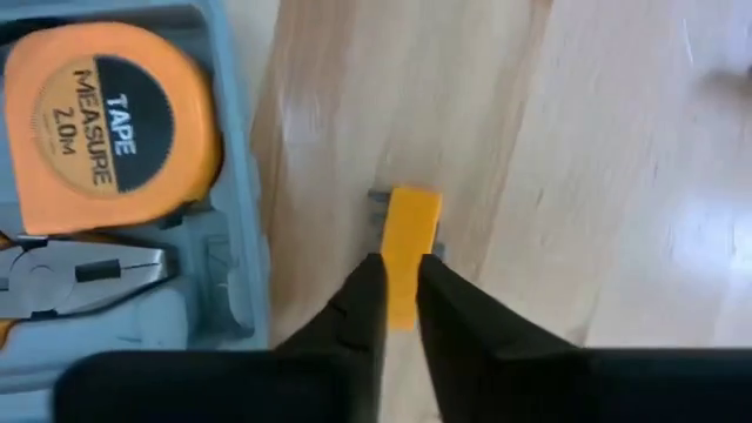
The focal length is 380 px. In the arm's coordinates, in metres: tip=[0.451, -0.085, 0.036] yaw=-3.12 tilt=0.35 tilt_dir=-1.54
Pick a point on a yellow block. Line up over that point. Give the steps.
Yellow block: at (414, 212)
Going straight down, the gripper lands at: (404, 261)
Offset right in the picture: about 0.002 m
Offset up in the picture: about 0.018 m
Picture right, in the arm's axes = (cos(yaw), sin(yaw)) = (cos(-3.12), sin(-3.12)) = (-1.000, -0.022)
Picture up, in the arm's axes = (-sin(yaw), cos(yaw)) = (0.022, -1.000)
Move = offset right * picture right + offset up * picture up = 0.002 * (-1.000, -0.022) + 0.018 * (0.022, -1.000) = (-0.002, -0.018) m
New position = tip + move = (0.451, -0.085) + (-0.002, -0.018) = (0.449, -0.103) m
Distance to move = sqrt((-0.002)^2 + (-0.018)^2) = 0.018 m
Lined up already (within 0.02 m)? 0.018 < 0.02, so yes
